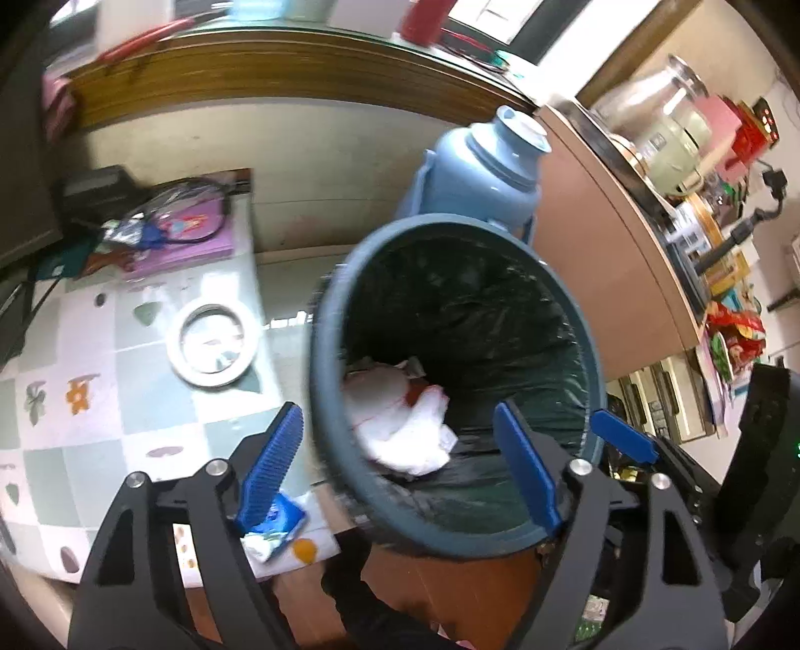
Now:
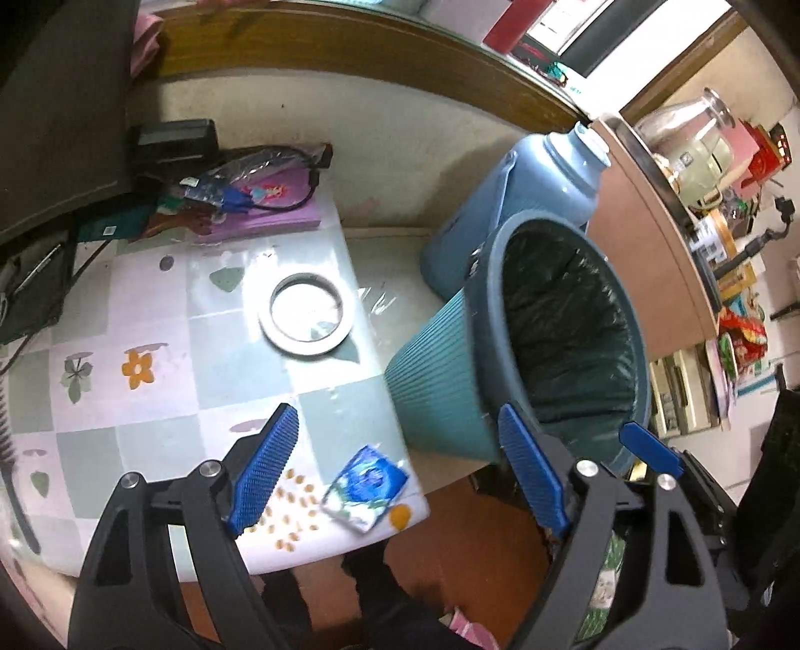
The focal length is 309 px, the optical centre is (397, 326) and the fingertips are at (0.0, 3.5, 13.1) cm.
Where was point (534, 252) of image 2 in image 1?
[448, 262]
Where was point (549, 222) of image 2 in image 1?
[457, 227]
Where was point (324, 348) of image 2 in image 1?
[225, 379]
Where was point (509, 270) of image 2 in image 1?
[421, 284]
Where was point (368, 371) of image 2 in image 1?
[270, 402]
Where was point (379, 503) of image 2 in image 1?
[275, 536]
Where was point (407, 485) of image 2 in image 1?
[308, 520]
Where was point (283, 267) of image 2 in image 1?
[194, 299]
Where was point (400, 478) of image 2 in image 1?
[296, 513]
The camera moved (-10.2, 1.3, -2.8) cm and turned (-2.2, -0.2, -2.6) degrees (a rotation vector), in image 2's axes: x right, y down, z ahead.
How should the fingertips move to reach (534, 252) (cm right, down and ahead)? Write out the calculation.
In image 1: (448, 262)
Lens distortion: too large to triangulate
Estimated depth ≈ 31.3 cm
Right of the camera ≈ 15.2 cm
Down from the camera ≈ -8.2 cm
From the fingertips = (right, down, depth) − fingertips = (15.2, -8.2, 31.3) − (0.0, 3.5, 13.1) = (15.2, -11.7, 18.2) cm
Would the fingertips close on that exact spot? no
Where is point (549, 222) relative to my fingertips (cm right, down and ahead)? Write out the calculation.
In image 1: (457, 227)
Lens distortion: too large to triangulate
Estimated depth ≈ 27.7 cm
Right of the camera ≈ 15.6 cm
Down from the camera ≈ -10.6 cm
From the fingertips = (right, down, depth) − fingertips = (15.6, -10.6, 27.7) − (0.0, 3.5, 13.1) = (15.6, -14.1, 14.6) cm
Would the fingertips close on that exact spot? no
